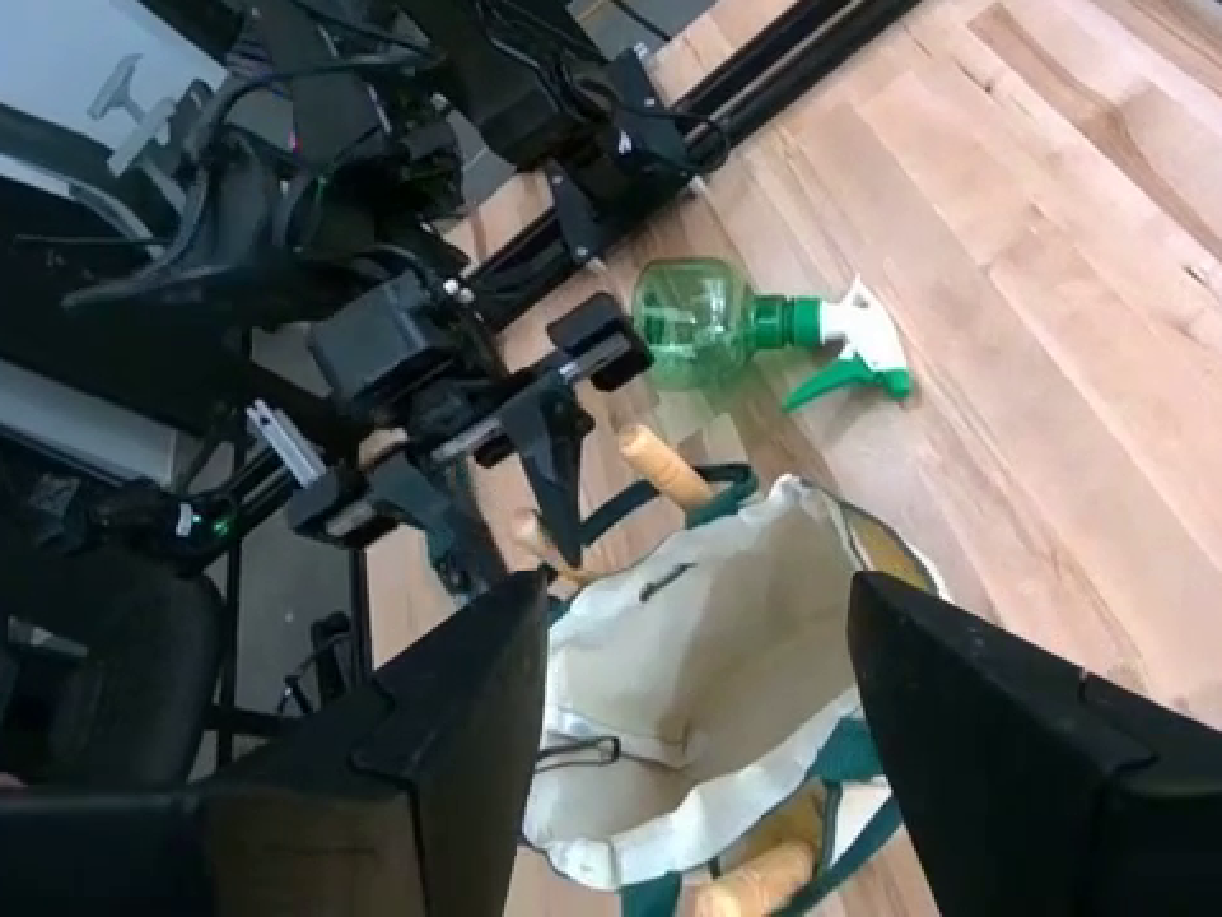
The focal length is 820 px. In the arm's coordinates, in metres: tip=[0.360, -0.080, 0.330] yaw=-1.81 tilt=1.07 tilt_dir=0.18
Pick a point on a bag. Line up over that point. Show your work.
Bag: at (706, 747)
Where the gripper would land: (1149, 855)
Gap right in the picture ≈ -0.205 m
Gap up in the picture ≈ 0.071 m
Picture right, in the arm's axes = (cos(yaw), sin(yaw)) = (cos(-1.81), sin(-1.81)) = (-0.237, -0.972)
Picture up, in the arm's axes = (-sin(yaw), cos(yaw)) = (0.972, -0.237)
Move = gap right × picture right + gap up × picture up = -0.205 × (-0.237, -0.972) + 0.071 × (0.972, -0.237) = (0.118, 0.182) m
New position = tip + move = (0.360, -0.080) + (0.118, 0.182) = (0.478, 0.102) m
Distance to move = √(0.118² + 0.182²) = 0.217 m
Lined up already (within 0.02 m)? 0.217 ≥ 0.02, so no
